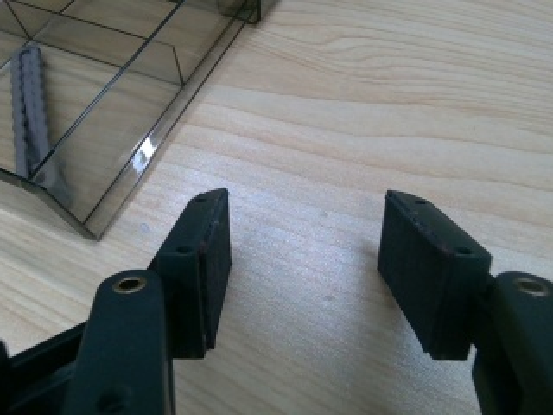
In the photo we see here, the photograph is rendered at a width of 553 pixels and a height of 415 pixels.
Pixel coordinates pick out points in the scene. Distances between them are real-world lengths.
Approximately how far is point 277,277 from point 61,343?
0.059 m

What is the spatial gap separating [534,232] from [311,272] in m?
0.070

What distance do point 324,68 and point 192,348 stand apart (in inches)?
4.69

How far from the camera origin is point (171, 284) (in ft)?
0.223

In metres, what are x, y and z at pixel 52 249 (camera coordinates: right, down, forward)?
(-0.067, 0.013, 0.111)

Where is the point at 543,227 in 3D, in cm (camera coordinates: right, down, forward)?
(8.3, 0.6, 11.6)

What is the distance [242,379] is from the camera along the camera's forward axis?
0.309 feet

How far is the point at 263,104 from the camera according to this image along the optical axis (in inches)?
5.51

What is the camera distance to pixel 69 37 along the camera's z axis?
0.159m

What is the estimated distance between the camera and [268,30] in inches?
6.36

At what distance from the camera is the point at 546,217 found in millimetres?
117

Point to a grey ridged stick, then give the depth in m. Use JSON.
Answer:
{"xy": [31, 104], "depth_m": 0.127}

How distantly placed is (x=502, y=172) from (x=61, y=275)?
14.2 centimetres

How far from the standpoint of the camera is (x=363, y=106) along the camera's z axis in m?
0.140

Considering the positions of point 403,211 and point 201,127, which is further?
point 201,127

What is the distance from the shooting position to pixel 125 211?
117mm

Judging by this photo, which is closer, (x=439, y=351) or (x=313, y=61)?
(x=439, y=351)

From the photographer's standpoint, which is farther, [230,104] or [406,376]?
[230,104]
